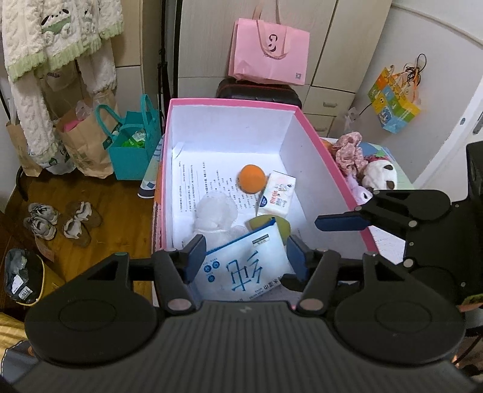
Hauling the white tissue packet at <278, 193> over to the white plush toy, which side of the white tissue packet at <278, 193> is the leading side, right or left?
right
If a person has spotted the white plush toy, is looking leftward in the picture the right advice for finding the white tissue packet at <278, 193>?
yes
If a scanner bar swept this photo starting at its right side, which would it pass over sooner, the orange ball or the floral scrunchie?
the floral scrunchie
